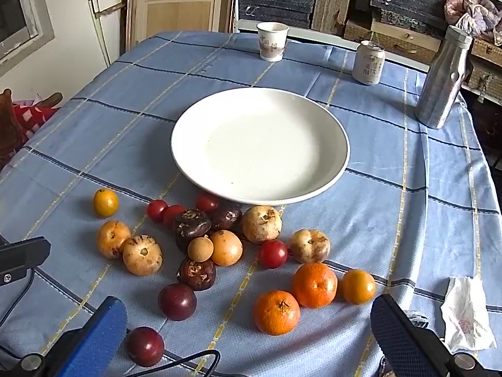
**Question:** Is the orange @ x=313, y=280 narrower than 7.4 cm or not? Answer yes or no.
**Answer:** Yes.

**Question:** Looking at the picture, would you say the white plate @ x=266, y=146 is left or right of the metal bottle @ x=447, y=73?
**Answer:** Left.

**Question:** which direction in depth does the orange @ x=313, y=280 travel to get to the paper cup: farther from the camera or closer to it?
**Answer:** Farther.

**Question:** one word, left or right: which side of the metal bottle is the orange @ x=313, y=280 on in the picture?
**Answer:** Left.

